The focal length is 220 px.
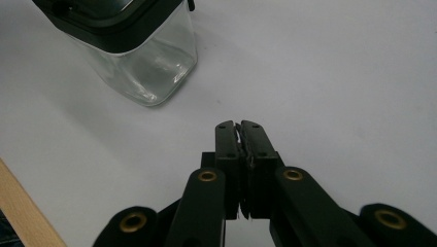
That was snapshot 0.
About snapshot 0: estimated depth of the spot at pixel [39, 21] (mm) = 248
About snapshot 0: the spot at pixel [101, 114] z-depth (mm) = 190
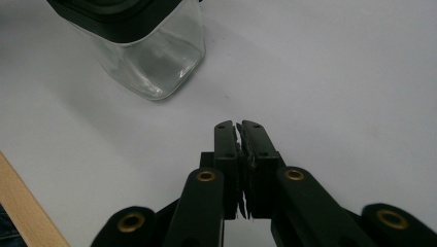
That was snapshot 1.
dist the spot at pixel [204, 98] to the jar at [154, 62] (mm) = 60
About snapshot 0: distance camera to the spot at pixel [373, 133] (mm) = 169
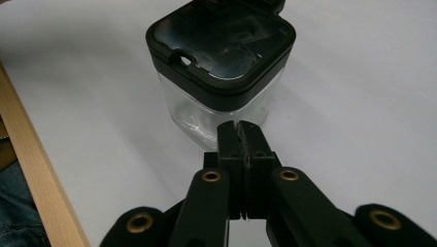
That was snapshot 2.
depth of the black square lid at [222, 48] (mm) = 125
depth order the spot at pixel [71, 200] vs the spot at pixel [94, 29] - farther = spot at pixel [94, 29]
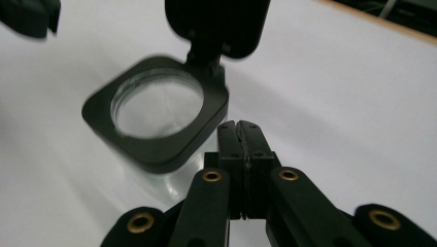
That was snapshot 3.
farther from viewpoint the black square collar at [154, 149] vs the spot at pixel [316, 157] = spot at pixel [316, 157]
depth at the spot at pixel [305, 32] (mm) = 325
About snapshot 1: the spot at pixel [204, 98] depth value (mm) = 182
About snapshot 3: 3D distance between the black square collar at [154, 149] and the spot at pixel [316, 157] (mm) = 153
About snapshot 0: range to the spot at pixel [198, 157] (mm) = 170
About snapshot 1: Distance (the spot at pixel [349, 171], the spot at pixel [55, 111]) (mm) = 231
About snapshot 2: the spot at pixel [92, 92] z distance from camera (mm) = 217
